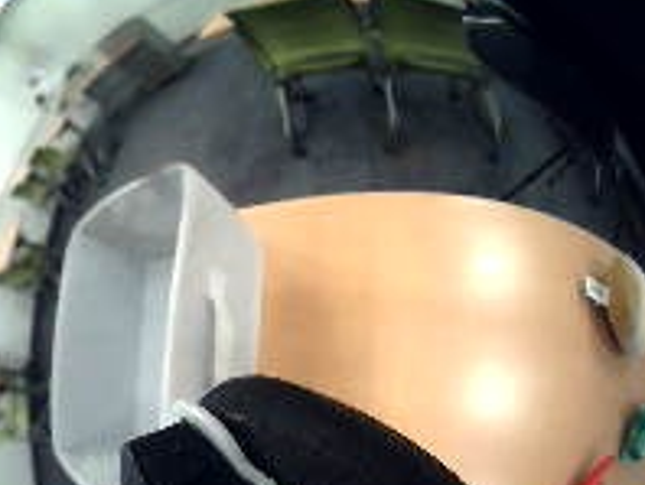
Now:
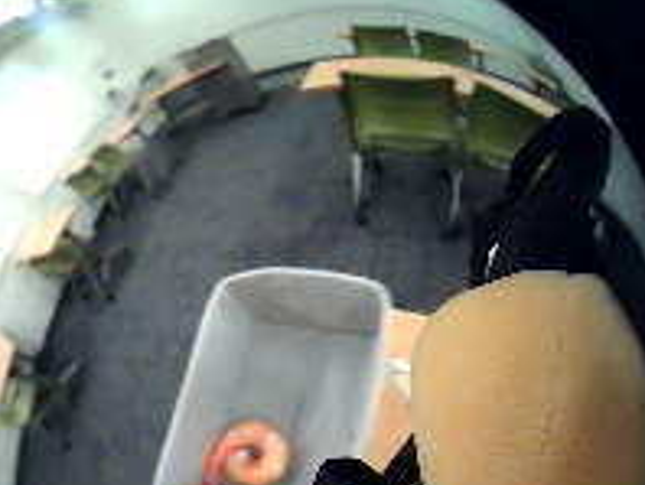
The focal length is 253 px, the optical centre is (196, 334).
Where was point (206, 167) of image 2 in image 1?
[143, 143]
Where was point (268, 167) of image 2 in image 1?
[201, 126]
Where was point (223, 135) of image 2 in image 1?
[154, 107]
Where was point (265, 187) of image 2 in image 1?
[200, 145]
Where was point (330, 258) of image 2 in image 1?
[277, 197]
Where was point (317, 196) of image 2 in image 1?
[252, 141]
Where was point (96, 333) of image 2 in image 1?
hidden
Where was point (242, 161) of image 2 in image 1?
[176, 127]
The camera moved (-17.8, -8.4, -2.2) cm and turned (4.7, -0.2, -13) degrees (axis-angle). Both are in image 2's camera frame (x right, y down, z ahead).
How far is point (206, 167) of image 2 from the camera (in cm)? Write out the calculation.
Match in image 1: (143, 143)
Lens distortion: too large to triangulate
Depth ≈ 205.6 cm
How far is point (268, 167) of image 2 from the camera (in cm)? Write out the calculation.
Match in image 1: (201, 126)
Lens distortion: too large to triangulate
Depth ≈ 165.9 cm
